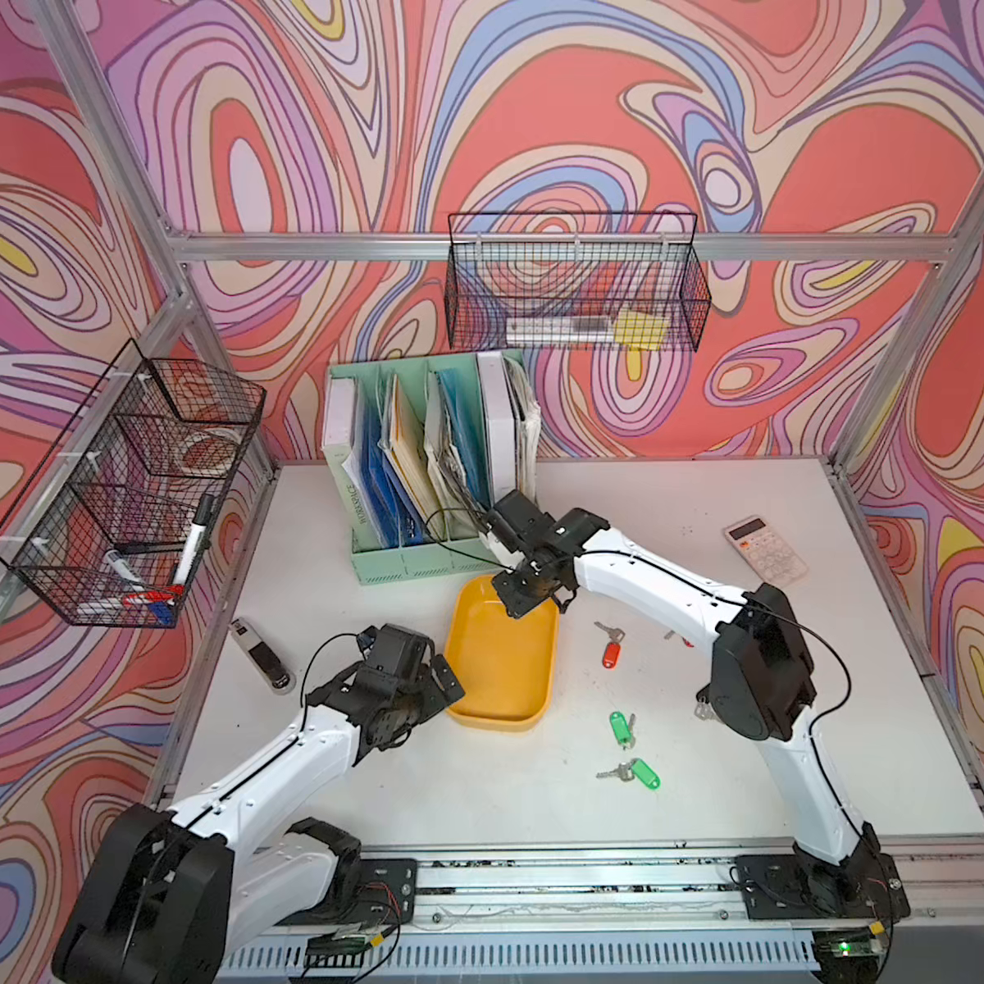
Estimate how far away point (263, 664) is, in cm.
89.8
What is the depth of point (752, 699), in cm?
53.7
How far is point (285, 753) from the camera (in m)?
0.530
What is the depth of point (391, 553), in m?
0.998
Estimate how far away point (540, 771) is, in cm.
84.8
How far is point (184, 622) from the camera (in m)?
0.987
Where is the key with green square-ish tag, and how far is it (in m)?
(636, 768), 0.847 m
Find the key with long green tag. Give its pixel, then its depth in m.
(623, 727), 0.889 m
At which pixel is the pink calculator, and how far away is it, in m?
(758, 537), 1.088 m
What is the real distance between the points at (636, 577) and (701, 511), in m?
0.577
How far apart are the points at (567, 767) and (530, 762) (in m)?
0.053
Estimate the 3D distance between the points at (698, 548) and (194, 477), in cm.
82.4
